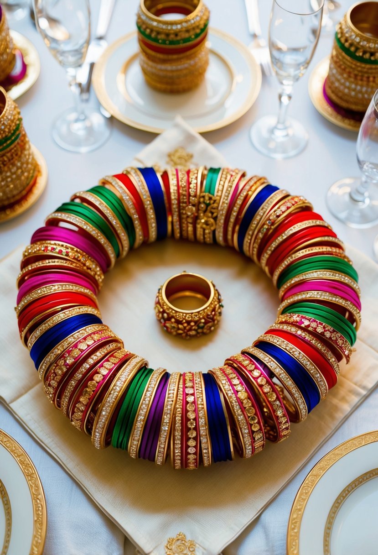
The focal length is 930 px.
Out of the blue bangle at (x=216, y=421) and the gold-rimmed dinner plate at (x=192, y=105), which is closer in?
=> the blue bangle
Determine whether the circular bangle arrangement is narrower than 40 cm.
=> yes
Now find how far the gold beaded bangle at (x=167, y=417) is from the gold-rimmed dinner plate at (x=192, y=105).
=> 36.7 cm
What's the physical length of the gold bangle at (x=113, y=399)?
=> 7.2 cm
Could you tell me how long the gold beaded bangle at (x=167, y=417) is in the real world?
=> 6.9 cm
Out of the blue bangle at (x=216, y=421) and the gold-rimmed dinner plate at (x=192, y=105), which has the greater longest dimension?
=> the gold-rimmed dinner plate
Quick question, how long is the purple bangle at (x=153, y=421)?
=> 6.5 cm
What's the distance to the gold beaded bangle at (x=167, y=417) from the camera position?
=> 67.0 cm
